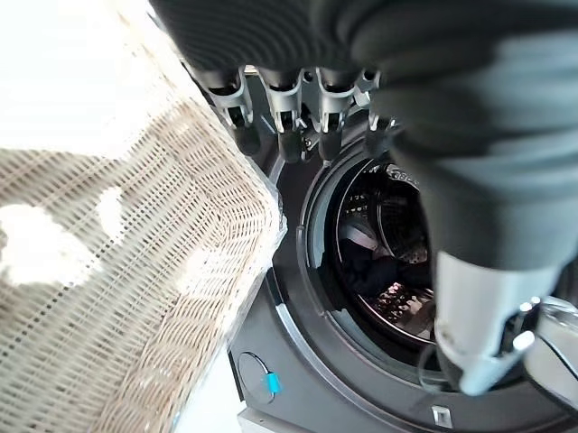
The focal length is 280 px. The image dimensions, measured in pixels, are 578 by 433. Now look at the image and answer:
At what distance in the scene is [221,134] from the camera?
0.28 metres

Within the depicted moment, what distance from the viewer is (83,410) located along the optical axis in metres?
0.24

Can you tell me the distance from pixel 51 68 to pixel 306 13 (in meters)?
0.28

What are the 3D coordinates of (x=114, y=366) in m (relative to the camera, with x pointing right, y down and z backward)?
(-0.172, 0.128, -0.269)

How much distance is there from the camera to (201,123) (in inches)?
10.96

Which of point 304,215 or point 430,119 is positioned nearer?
point 430,119

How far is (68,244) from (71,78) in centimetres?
14.5

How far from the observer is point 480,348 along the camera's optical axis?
0.09 m

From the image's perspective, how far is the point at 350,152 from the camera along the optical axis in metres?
0.39

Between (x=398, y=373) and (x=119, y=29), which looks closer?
(x=119, y=29)

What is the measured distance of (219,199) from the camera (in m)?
0.34

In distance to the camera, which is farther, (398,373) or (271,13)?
(398,373)

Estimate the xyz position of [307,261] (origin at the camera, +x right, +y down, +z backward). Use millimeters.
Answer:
(20, 48, -472)

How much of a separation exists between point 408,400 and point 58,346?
1.368 ft

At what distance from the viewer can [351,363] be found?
0.45 meters

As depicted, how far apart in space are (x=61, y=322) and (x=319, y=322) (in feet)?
1.10

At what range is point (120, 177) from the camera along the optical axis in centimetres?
28.5

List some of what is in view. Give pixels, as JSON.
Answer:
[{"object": "dark blue garment", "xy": [375, 271]}]
